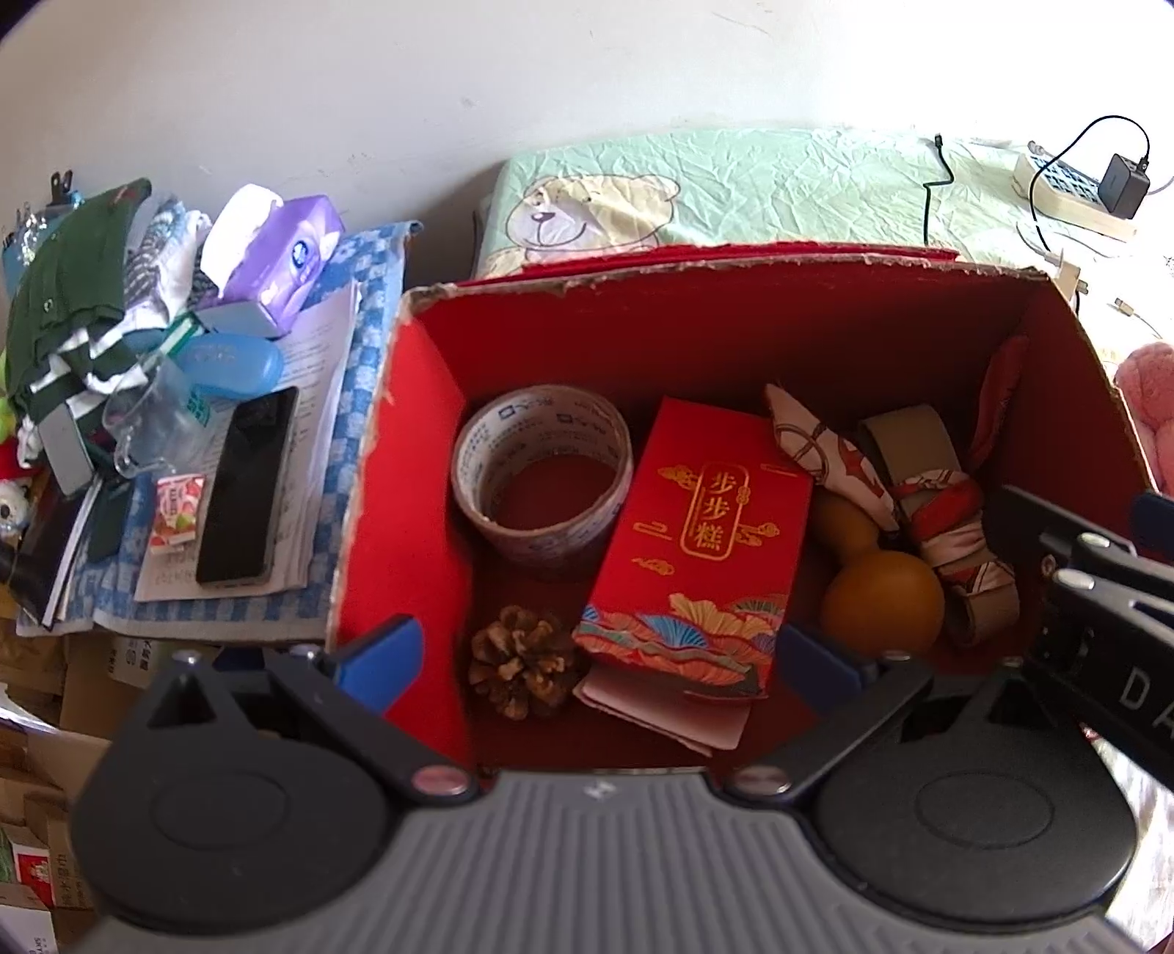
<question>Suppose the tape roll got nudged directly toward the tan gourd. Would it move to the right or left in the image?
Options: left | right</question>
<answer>right</answer>
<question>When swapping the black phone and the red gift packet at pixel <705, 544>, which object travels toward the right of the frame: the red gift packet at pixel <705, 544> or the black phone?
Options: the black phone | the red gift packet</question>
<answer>the black phone</answer>
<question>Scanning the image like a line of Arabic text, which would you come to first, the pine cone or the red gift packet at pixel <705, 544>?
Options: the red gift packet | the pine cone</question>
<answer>the red gift packet</answer>
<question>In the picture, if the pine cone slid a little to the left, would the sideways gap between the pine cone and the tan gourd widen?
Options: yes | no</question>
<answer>yes</answer>
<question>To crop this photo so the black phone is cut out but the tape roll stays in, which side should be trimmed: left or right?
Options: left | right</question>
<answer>left</answer>
